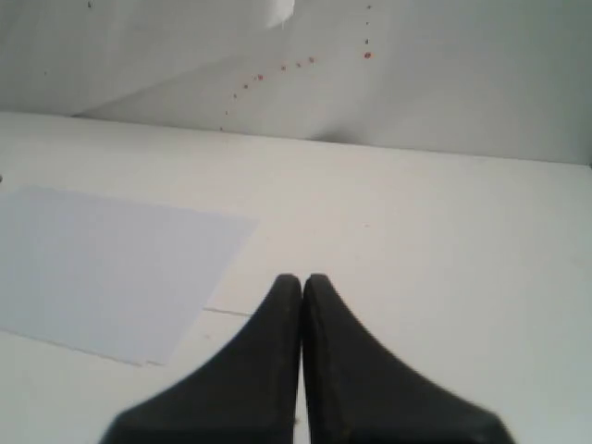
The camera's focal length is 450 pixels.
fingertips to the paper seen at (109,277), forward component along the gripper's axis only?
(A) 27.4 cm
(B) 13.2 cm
A
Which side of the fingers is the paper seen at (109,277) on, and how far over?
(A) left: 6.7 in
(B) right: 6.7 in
A
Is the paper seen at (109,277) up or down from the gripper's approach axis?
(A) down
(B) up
A
